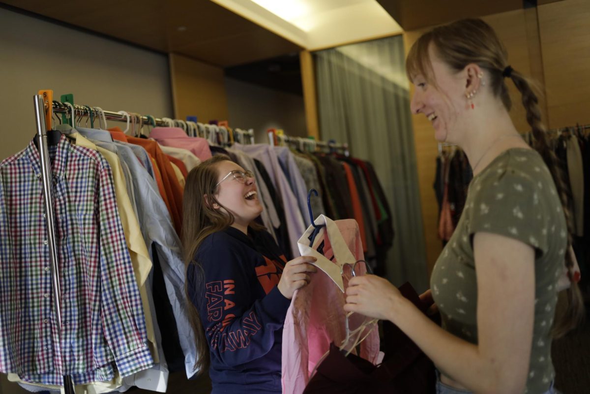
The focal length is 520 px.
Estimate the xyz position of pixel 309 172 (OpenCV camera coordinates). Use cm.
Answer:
(10, -17, 350)

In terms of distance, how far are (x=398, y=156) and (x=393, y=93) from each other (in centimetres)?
62

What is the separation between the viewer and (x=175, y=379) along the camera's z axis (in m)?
3.09

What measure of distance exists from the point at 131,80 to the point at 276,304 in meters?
3.48

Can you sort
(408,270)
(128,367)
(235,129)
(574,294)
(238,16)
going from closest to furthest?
(574,294) < (128,367) < (235,129) < (238,16) < (408,270)

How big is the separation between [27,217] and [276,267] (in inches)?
35.3

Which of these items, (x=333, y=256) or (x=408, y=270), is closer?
(x=333, y=256)

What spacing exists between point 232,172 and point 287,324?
0.82 meters

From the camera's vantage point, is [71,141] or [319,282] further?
[71,141]

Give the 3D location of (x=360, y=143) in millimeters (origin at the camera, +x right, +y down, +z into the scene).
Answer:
(656, -533, 5219)

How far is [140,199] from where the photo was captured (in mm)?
2074

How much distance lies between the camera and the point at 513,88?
1100 mm

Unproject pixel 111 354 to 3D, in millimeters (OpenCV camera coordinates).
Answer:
(-644, 554, 1835)

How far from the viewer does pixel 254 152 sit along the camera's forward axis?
124 inches

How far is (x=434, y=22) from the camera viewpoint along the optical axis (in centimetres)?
456

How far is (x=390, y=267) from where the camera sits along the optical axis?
16.5ft

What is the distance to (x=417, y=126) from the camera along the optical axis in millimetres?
4750

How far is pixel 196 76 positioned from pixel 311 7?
1.30 metres

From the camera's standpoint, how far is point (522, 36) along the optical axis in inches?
107

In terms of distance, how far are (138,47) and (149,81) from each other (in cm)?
29

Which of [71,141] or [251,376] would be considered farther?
[71,141]

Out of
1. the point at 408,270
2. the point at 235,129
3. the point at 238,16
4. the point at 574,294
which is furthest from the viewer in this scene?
the point at 408,270

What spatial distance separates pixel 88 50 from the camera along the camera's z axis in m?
4.01
